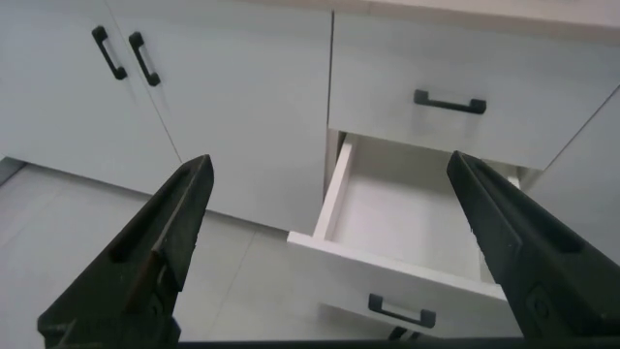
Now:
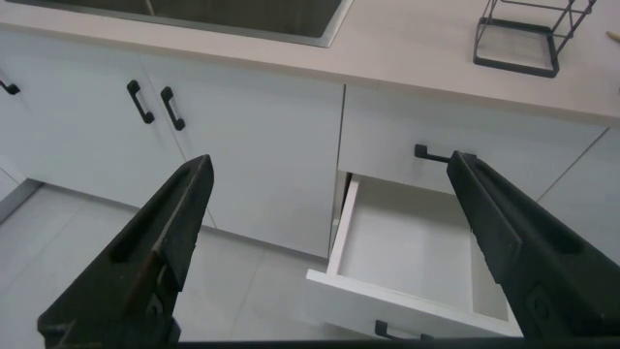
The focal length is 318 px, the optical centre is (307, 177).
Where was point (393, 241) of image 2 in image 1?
[392, 214]
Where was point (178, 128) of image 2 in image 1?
[153, 85]
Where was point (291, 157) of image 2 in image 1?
[276, 114]
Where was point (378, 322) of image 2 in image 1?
[372, 296]
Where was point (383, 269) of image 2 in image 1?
[380, 242]
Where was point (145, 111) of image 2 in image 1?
[116, 66]
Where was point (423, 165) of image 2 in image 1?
[425, 116]
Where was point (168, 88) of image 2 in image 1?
[137, 34]
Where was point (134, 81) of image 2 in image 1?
[100, 28]
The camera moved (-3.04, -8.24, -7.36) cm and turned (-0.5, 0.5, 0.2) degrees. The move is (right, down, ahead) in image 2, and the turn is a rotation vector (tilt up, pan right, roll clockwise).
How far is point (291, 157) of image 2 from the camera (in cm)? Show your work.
Same point in image 1: (276, 114)
Lens distortion: small
Without the rotation = (276, 114) rotated by (0.5, -0.5, -0.2) degrees = (273, 111)
Parallax in y = 111 - 157 = -46 px
Pixels from centre = 111 - 177 = -66 px
Depth = (focal length * move down - pixels from centre * move ahead) / parallax = (318 * (-8.24) - (-66) * (-7.36)) / (-46) = (-2620.32 - 485.76) / (-46) = -3106.08 / (-46) = 67.5 cm
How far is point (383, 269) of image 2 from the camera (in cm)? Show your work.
Same point in image 1: (380, 242)
Lens distortion: small
Without the rotation = (380, 242) rotated by (0.5, -0.5, -0.2) degrees = (377, 239)
Parallax in y = 239 - 269 = -30 px
Pixels from centre = 239 - 177 = 62 px
Depth = (focal length * move down - pixels from centre * move ahead) / parallax = (318 * (-8.24) - 62 * (-7.36)) / (-30) = (-2620.32 - (-456.32)) / (-30) = -2164 / (-30) = 72.1 cm
